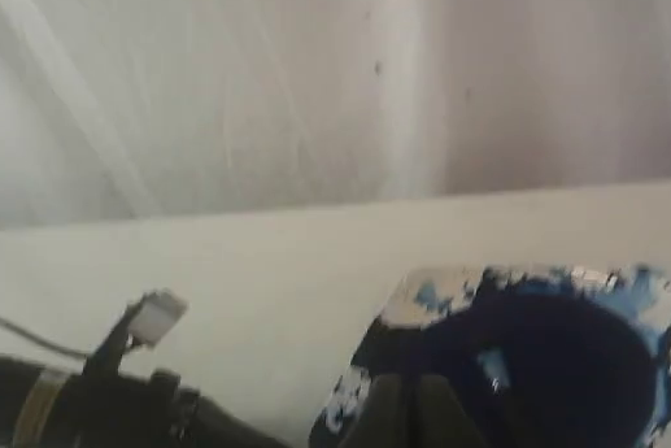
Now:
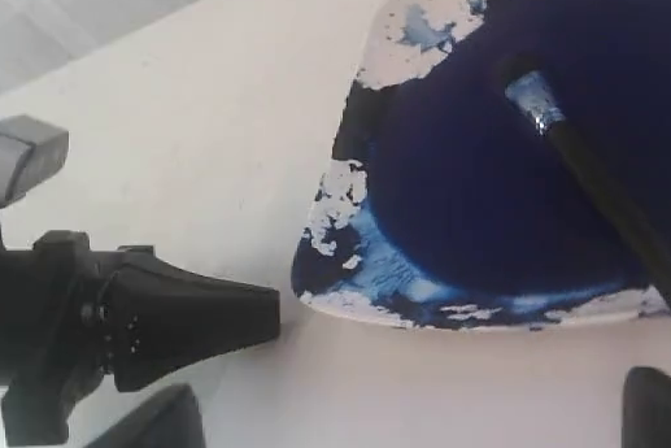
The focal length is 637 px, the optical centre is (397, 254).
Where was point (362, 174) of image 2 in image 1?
[368, 380]
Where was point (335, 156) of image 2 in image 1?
[353, 363]
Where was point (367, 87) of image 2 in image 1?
[384, 324]
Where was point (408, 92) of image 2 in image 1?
[410, 336]
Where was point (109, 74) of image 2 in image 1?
[169, 242]
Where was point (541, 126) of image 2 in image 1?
[495, 387]
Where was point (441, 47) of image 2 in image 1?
[440, 312]
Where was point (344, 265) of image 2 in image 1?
[341, 441]
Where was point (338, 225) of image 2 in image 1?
[345, 411]
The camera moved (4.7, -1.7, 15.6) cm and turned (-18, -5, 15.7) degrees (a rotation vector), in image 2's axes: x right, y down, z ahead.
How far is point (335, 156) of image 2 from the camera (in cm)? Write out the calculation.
Same point in image 1: (353, 363)
Lens distortion: small
Without the rotation = (353, 363) rotated by (18, 5, -15.7) degrees = (412, 164)
Shift in x = 412 - 335 = 77 px
Pixels from centre = 412 - 397 = 15 px
Depth = (focal length * move right - pixels from centre * move ahead) / shift = (637 * 4.7 - 15 * 15.6) / 77 = (2993.9 - 234) / 77 = 2759.9 / 77 = 35.8 cm
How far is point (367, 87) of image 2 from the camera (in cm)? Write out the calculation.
Same point in image 1: (384, 324)
Lens distortion: small
Without the rotation = (384, 324) rotated by (18, 5, -15.7) degrees = (432, 117)
Shift in x = 432 - 367 = 65 px
Pixels from centre = 432 - 397 = 35 px
Depth = (focal length * move right - pixels from centre * move ahead) / shift = (637 * 4.7 - 35 * 15.6) / 65 = (2993.9 - 546) / 65 = 2447.9 / 65 = 37.7 cm
